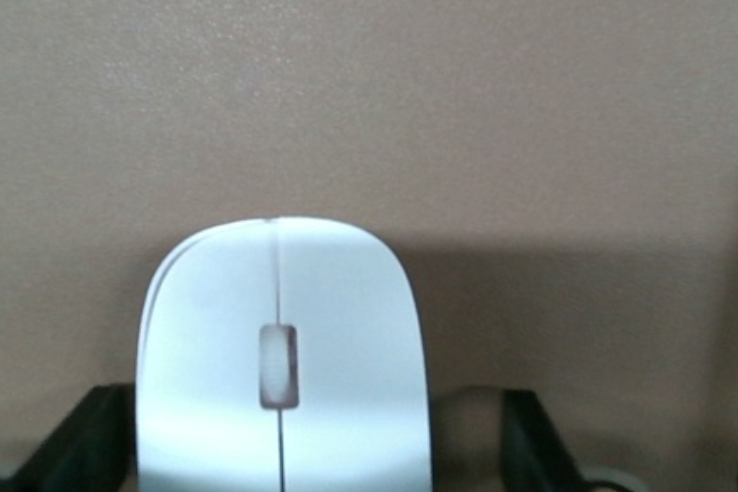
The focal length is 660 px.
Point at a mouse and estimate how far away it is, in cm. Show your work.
Pixel: (285, 418)
Opposite edges: (136, 387), (426, 387)
Size in the image = 426 - 136 = 290 px
Physical size ≈ 5.8 cm
Distance from the camera = focal length * physical size / size in the image = 660 * 5.8 / 290 = 13.2 cm
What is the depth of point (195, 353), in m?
0.13
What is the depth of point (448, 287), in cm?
14.7
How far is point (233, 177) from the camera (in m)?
0.15
